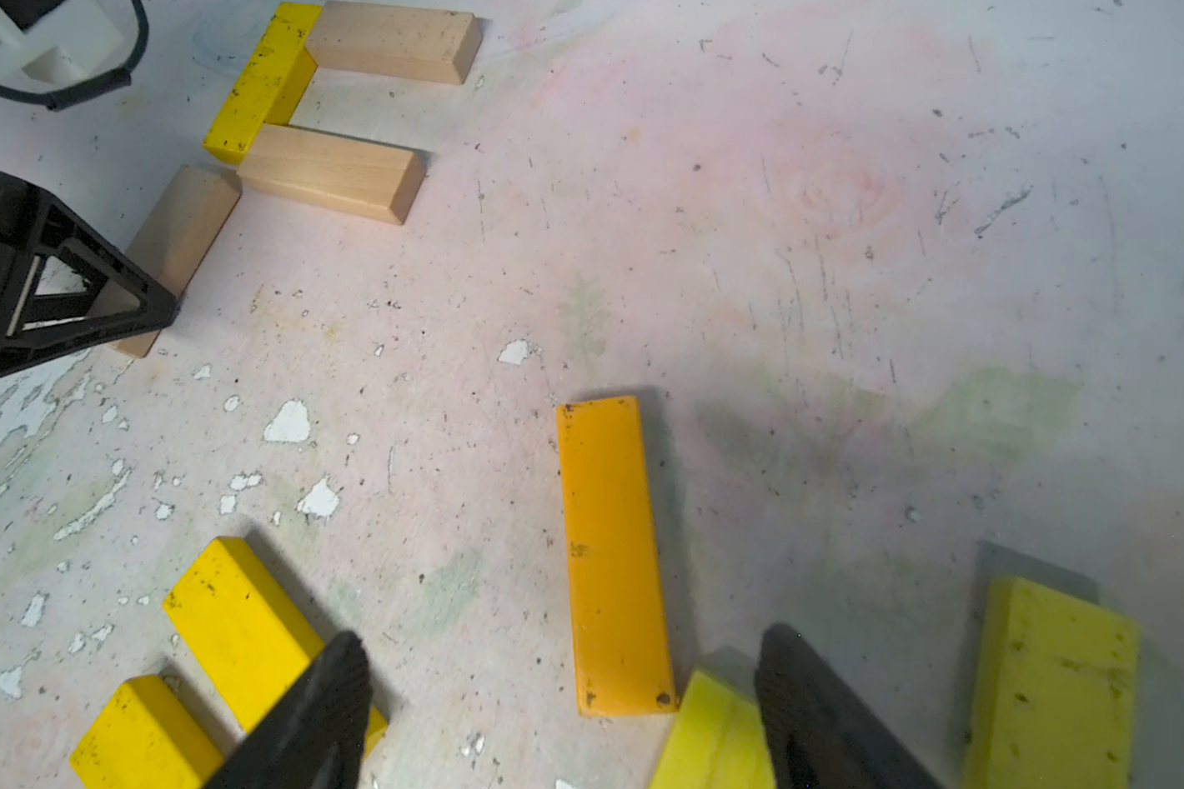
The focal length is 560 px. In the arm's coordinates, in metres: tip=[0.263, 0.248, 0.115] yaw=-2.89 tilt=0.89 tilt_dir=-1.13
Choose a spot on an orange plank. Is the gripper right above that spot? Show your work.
Orange plank: at (614, 556)
Going straight down, the gripper lands at: (613, 621)
Gap right in the picture ~ 0.001 m
Gap up in the picture ~ 0.017 m
Picture right, in the arm's axes = (cos(yaw), sin(yaw)) = (cos(-2.89), sin(-2.89)) = (-0.969, -0.249)
Picture up, in the arm's axes = (-sin(yaw), cos(yaw)) = (0.249, -0.969)
Move = gap right * picture right + gap up * picture up = 0.001 * (-0.969, -0.249) + 0.017 * (0.249, -0.969) = (0.003, -0.017) m
Goal = tip + move = (0.263, 0.248) + (0.003, -0.017) = (0.266, 0.231) m
Length of the move = sqrt(0.003**2 + (-0.017)**2) = 0.017 m
Lined up (within 0.02 m)? 0.017 < 0.02, so yes
